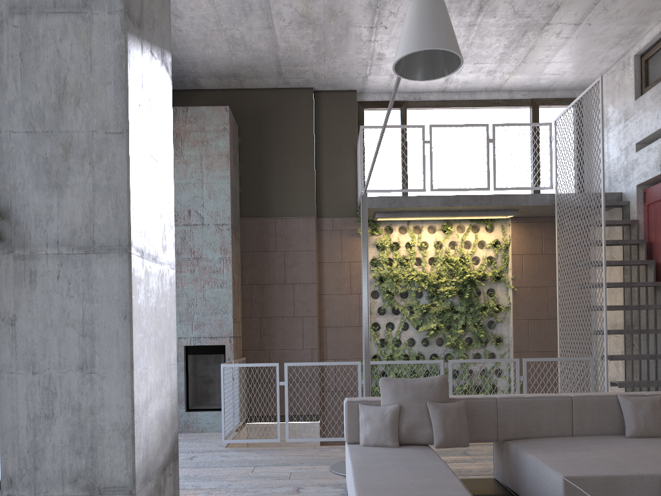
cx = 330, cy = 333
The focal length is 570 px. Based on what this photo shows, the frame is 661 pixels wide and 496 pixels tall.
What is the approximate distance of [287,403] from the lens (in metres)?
6.70

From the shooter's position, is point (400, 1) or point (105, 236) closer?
point (105, 236)

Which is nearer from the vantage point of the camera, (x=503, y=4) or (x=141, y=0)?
(x=141, y=0)

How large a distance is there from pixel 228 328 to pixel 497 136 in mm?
5197

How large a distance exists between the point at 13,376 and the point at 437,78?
10.6 ft

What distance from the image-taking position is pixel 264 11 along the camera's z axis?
6635 millimetres

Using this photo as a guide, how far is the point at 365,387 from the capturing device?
18.2 feet

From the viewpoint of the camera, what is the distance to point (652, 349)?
23.9ft

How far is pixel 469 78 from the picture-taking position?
8.48 metres

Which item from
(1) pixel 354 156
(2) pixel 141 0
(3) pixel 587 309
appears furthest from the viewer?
(1) pixel 354 156

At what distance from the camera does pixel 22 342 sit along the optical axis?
5.59 feet

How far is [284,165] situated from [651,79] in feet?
16.8

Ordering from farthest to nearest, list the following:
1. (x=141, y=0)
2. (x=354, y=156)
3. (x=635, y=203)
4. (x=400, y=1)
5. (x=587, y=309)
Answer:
(x=354, y=156)
(x=635, y=203)
(x=587, y=309)
(x=400, y=1)
(x=141, y=0)

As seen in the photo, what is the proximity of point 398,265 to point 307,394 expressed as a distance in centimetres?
246

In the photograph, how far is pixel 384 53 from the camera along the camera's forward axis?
7.69m

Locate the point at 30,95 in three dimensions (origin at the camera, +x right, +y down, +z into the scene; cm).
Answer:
(-91, -72, 170)

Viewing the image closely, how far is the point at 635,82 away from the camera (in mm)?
7593

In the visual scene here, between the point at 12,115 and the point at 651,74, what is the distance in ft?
26.6

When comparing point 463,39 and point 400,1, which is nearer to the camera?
point 400,1

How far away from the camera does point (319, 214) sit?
346 inches

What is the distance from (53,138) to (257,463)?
15.3 ft

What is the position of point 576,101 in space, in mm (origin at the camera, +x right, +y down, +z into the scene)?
(3092, -2915, 7108)

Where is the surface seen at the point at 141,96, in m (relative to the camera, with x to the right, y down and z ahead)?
(-0.61, -0.76, 1.83)
